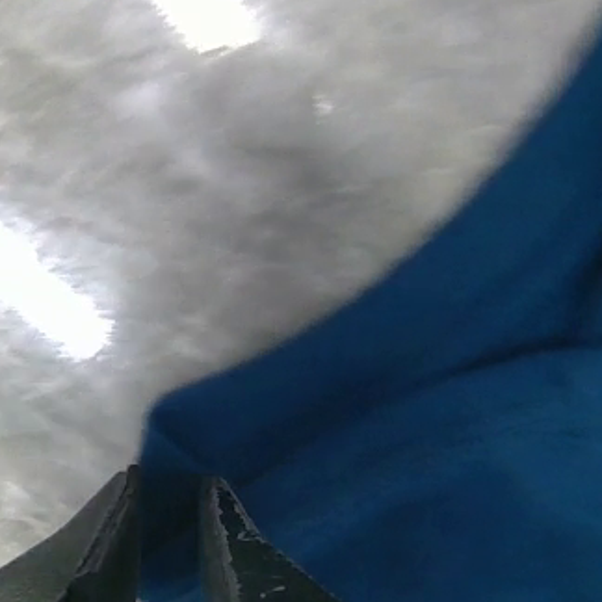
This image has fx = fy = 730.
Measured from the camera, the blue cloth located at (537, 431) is 5.9 inches away.
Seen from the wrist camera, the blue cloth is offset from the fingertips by 3.0 inches to the right.
